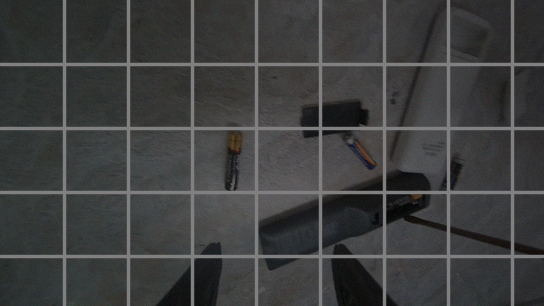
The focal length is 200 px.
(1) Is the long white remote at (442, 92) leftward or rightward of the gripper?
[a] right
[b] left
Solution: a
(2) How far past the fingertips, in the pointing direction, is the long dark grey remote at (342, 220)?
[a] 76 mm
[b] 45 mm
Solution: a
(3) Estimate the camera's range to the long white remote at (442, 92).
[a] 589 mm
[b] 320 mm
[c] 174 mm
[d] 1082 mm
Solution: c
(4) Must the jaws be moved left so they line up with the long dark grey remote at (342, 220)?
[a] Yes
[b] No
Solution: b
